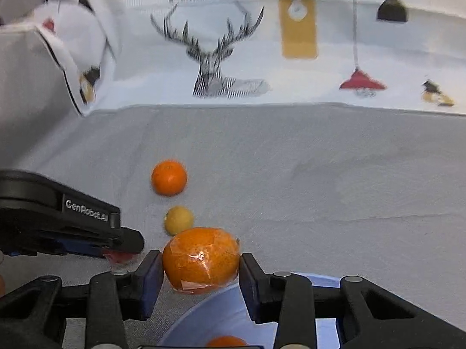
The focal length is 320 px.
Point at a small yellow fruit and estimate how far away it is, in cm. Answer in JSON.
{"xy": [179, 218], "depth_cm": 29.3}
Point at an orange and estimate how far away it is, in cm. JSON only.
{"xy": [170, 176], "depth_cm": 33.0}
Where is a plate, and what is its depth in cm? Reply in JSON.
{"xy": [222, 313], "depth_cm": 22.3}
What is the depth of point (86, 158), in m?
0.403
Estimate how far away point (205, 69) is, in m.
0.530
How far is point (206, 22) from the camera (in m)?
0.506
